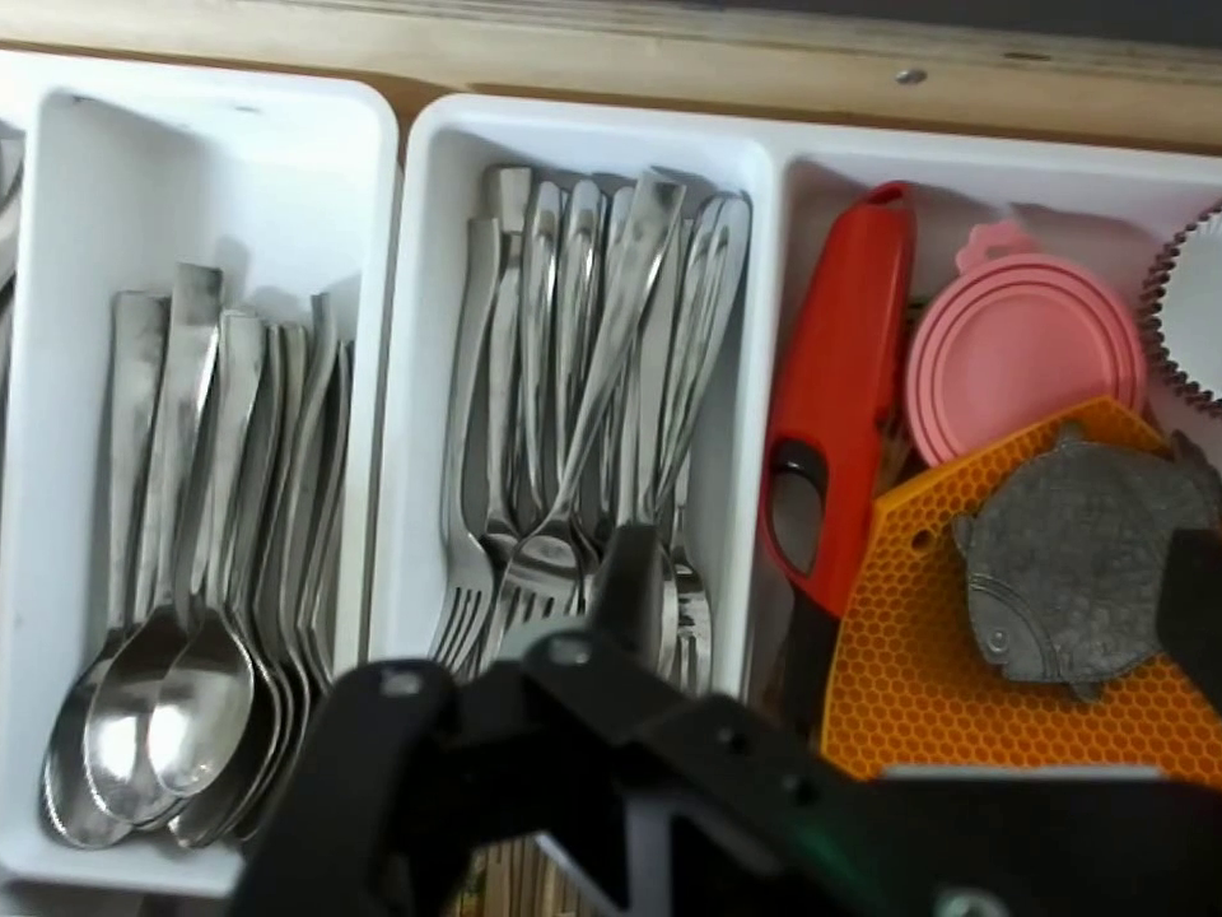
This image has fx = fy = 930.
> A sideways reach starts at the pink round lid at pixel <1022, 358> and ends at the forks at pixel <547, 562>. Which image direction is that, left or right?
Left.
> Which side of the forks at pixel <547, 562> needs a block so the pink round lid at pixel <1022, 358> can't slide sideways into it, right or left, from the camera's view?
Right.
